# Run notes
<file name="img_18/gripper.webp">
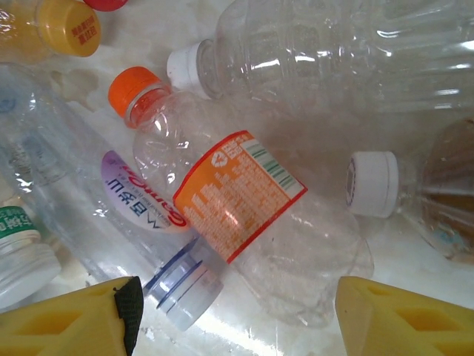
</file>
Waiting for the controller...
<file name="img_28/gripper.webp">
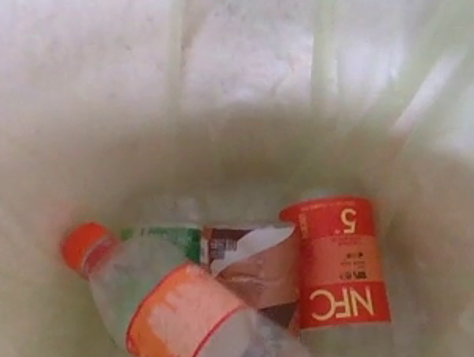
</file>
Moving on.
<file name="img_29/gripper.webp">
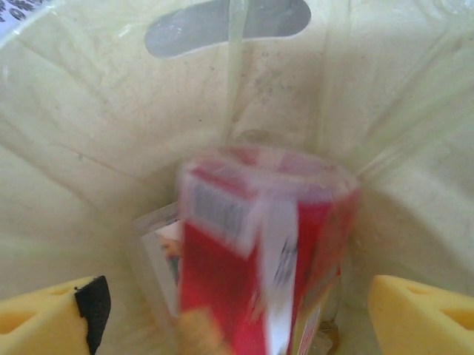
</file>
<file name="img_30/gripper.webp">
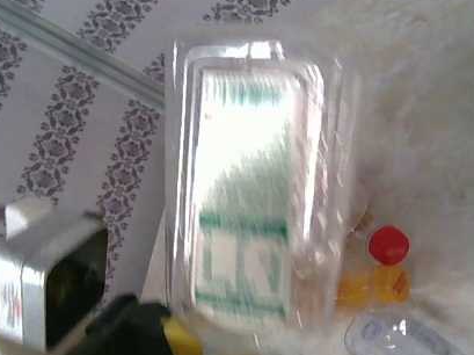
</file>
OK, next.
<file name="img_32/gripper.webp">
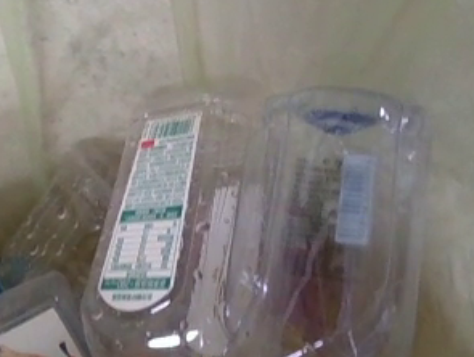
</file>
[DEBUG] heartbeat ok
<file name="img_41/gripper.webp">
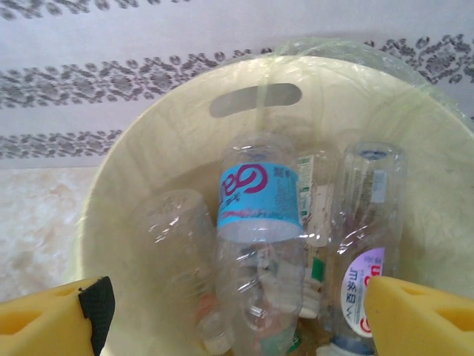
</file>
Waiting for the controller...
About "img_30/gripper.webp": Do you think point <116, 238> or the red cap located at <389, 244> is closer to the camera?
The red cap located at <389, 244>.

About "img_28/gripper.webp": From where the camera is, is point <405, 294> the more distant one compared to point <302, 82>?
Yep.

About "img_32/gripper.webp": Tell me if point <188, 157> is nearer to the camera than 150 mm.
Nope.

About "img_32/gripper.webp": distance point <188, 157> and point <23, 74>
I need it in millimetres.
About 71 mm.

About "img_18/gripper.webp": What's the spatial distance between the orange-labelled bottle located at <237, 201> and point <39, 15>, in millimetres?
About 153 mm.

